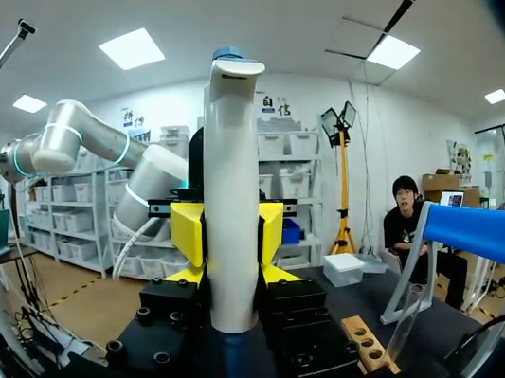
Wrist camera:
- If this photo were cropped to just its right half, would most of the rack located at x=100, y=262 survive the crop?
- no
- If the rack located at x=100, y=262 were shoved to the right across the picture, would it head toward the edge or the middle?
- the middle
